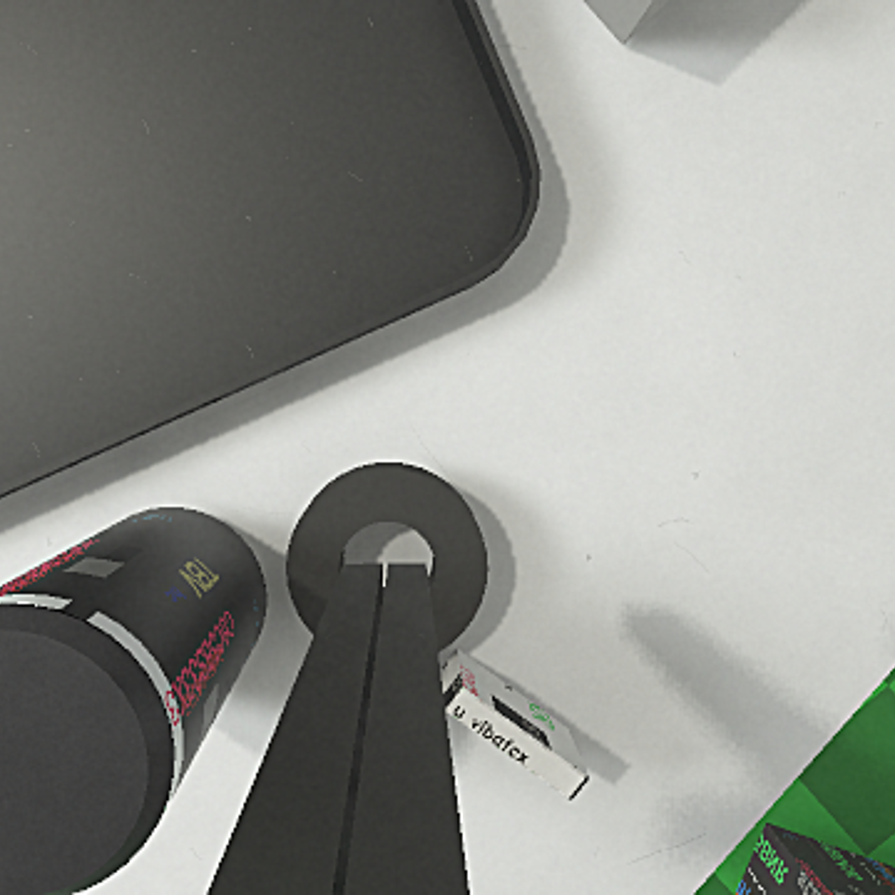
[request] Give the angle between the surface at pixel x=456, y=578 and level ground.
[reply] ~0°
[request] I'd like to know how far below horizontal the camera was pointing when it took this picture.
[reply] ~83°
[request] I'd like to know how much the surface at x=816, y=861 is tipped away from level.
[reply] ~90°
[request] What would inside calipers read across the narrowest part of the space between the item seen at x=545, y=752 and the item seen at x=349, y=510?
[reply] ~0.8 centimeters
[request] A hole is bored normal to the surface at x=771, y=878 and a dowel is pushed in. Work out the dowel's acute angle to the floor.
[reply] ~0°
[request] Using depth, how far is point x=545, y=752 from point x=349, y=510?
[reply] ~10.0 centimeters
